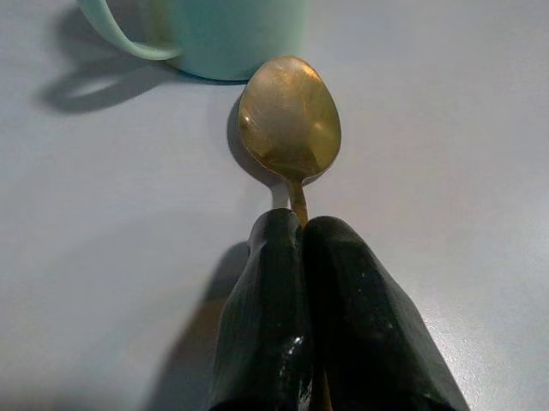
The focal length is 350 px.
Give me the range from the camera to the point at x=193, y=157. Roughly is fine. Reply in plain English. Close to 13 centimetres.
I want to know how far the point at x=501, y=307 is from the camera. Roughly is fine. Reply in plain English. Approximately 11 centimetres.
How far away does the point at x=371, y=308 sit from the point where this was shot? Roughly is fine. Reply in plain English. It's roughly 6 centimetres from the lens.
Please give distance of the point at x=501, y=307 from the point at x=149, y=74. Roughly is fine. Reply in plain English. My estimate is 16 centimetres.
I'm wondering how far the point at x=193, y=157 is from the point at x=94, y=253. Roughly is fine. Reply in plain English. 5 centimetres
